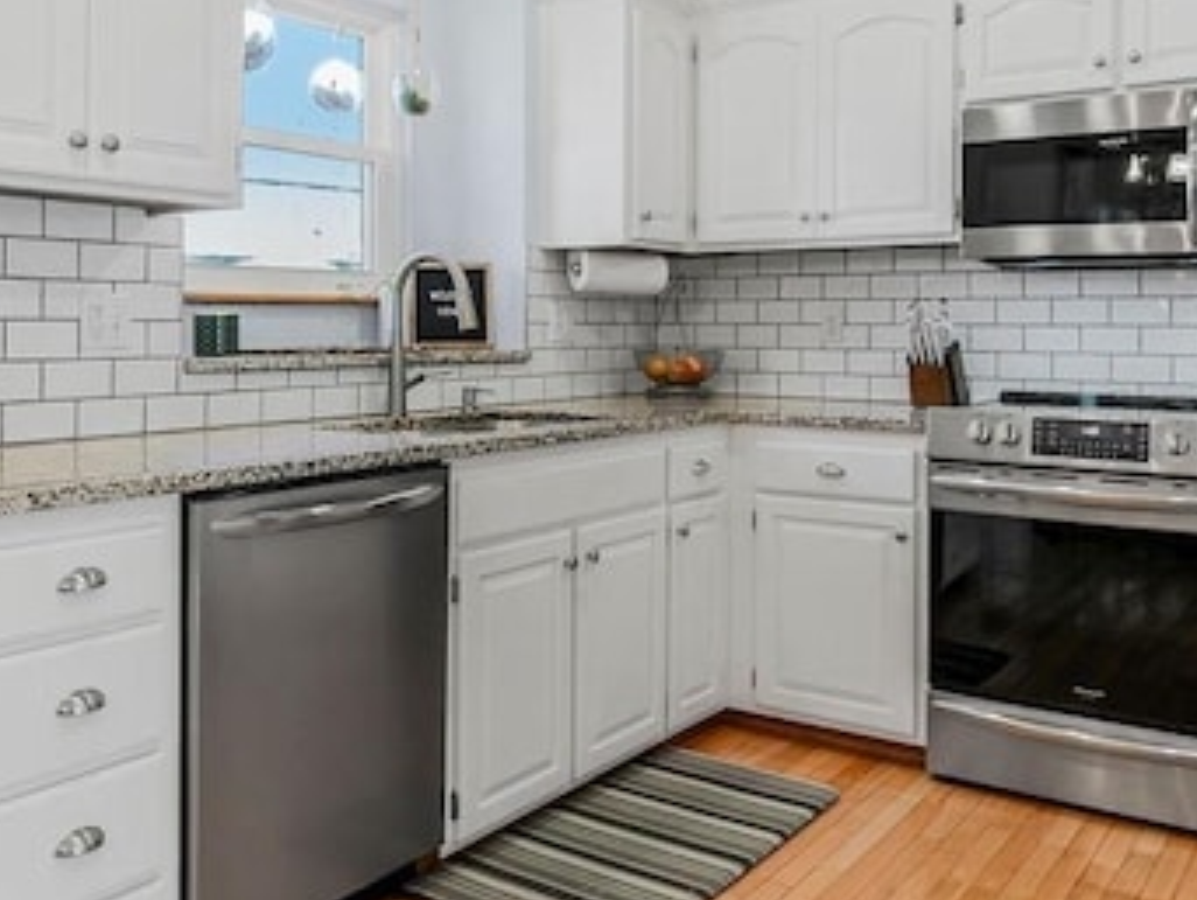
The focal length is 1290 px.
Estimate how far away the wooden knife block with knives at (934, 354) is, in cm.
370.1
